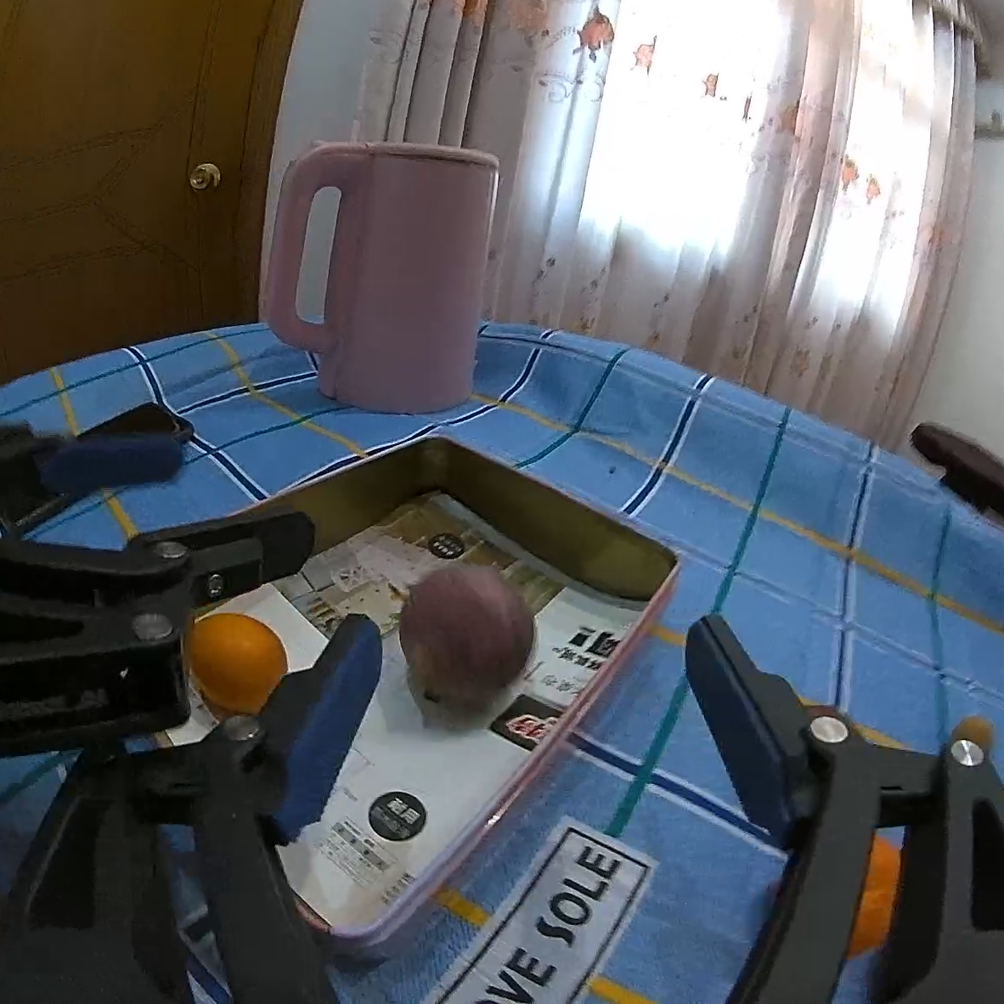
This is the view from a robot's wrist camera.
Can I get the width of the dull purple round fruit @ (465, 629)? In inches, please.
approx. 1.9 in
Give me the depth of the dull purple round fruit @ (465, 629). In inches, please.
approx. 6.4 in
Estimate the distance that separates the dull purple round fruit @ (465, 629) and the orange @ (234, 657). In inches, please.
approx. 3.1 in
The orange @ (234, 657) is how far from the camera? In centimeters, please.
approx. 14.2 cm
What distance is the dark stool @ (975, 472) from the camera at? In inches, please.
approx. 54.1 in
